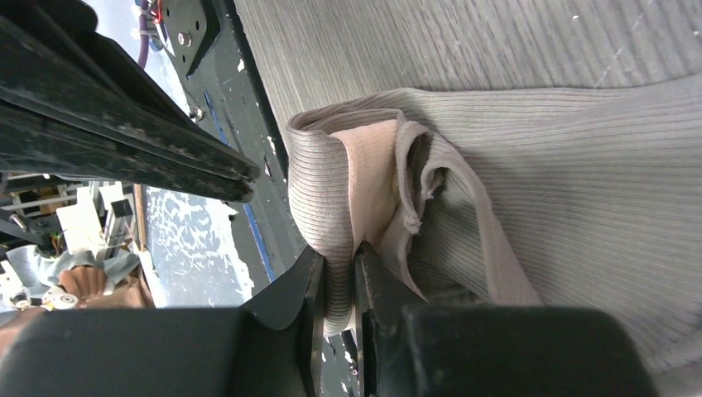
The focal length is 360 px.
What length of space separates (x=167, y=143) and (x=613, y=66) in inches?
4.61

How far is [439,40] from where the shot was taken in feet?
0.414

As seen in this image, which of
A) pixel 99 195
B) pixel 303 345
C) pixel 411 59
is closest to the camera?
pixel 303 345

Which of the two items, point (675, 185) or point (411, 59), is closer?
point (675, 185)

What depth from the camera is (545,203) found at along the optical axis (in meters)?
0.104

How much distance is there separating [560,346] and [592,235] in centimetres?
8.0

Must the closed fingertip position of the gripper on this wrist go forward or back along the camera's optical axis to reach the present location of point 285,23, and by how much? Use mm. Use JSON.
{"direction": "forward", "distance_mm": 40}

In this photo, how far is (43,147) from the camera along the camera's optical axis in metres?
0.080

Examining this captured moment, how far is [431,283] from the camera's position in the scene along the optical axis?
0.480 feet

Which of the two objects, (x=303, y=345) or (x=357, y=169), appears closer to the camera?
(x=303, y=345)

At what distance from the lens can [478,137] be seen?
11.5 cm

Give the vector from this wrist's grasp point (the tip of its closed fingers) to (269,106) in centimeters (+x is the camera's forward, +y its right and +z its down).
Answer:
(7.5, -4.5, -7.9)

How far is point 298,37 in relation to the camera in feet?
0.603

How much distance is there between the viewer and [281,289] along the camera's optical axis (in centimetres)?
9.0

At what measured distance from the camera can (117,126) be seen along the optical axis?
0.086 meters

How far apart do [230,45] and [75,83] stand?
0.577 ft

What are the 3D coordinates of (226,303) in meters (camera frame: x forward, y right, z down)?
(0.352, -0.119, 0.100)

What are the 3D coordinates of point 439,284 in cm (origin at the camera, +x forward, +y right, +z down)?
(14.4, 3.7, 3.3)

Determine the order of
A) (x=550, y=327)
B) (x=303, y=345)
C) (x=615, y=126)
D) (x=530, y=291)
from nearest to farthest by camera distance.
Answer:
1. (x=550, y=327)
2. (x=303, y=345)
3. (x=615, y=126)
4. (x=530, y=291)

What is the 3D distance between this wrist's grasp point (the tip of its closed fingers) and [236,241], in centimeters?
17.3

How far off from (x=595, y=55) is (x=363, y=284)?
0.087 meters

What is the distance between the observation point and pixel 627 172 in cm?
8.7

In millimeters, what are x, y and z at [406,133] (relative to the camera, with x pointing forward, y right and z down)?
(123, 21, -24)

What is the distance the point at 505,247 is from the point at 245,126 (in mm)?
192

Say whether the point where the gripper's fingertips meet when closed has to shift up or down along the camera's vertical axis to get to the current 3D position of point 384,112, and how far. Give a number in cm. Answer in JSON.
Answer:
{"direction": "up", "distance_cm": 5.2}

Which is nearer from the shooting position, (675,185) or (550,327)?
(550,327)

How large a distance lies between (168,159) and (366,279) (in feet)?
0.202
